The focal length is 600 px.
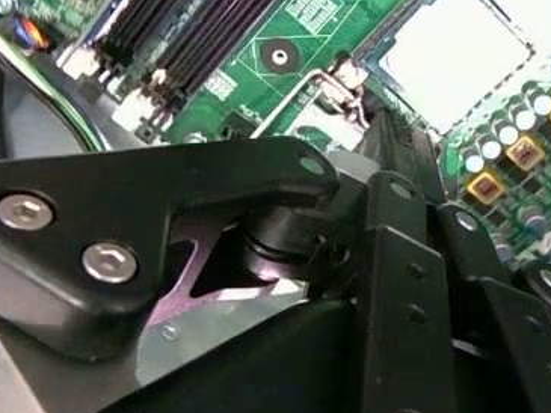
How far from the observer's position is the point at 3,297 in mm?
75

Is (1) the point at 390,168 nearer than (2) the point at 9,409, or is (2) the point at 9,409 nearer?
(2) the point at 9,409

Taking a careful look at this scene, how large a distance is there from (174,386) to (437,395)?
1.21 inches

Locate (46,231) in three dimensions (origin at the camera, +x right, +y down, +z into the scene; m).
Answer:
(-0.028, 0.003, 0.077)

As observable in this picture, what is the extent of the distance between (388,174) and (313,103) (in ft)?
0.261

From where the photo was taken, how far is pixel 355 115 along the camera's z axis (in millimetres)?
195

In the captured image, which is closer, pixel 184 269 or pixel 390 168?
pixel 184 269

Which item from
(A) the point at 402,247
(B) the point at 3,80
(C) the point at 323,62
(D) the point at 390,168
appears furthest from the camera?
(B) the point at 3,80

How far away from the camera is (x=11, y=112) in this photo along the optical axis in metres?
0.225

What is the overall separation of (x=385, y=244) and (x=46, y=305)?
50mm

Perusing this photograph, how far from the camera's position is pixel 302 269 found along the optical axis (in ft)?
0.377

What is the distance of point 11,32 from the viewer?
189 millimetres

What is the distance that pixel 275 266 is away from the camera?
4.52 inches

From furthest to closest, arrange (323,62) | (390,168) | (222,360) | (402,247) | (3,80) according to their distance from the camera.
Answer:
(3,80), (323,62), (390,168), (402,247), (222,360)

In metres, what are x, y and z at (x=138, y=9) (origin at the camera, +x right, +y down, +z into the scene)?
(-0.040, -0.059, 0.181)

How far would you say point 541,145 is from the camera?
19.3 centimetres

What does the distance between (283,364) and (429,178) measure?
0.078 meters

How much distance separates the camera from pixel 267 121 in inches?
8.02

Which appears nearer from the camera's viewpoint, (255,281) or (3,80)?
(255,281)

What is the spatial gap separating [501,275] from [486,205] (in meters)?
0.104

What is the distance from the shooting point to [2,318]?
0.252ft

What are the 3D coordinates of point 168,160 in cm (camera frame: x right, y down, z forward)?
(-1.7, -0.7, 9.9)

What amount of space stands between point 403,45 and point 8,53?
12.2cm
